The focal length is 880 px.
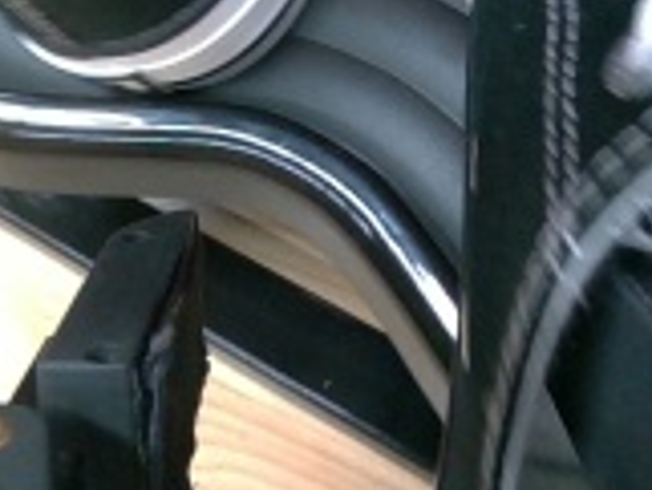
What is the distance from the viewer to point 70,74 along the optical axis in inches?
7.49

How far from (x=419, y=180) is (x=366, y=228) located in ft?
0.046

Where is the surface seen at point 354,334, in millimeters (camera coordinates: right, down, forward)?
(8, 27, 267)

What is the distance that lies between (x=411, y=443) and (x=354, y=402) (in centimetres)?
2.0

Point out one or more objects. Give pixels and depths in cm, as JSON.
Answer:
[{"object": "glossy black tray", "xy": [119, 135], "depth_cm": 18.0}]

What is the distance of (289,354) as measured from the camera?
10.40 inches

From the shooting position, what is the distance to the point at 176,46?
161 mm

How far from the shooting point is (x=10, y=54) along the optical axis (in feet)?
0.644

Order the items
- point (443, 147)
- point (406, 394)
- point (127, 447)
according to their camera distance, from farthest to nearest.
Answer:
point (406, 394) → point (443, 147) → point (127, 447)

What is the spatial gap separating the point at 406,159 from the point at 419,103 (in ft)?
0.039

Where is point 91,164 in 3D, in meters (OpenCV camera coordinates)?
(-0.049, -0.017, 0.184)

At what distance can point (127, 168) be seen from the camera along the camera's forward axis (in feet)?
0.605

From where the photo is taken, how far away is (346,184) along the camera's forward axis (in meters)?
0.170

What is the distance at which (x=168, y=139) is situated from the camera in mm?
178

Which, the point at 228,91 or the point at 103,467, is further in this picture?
the point at 228,91

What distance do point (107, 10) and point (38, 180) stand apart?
0.057m

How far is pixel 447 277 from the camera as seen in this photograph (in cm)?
16.5
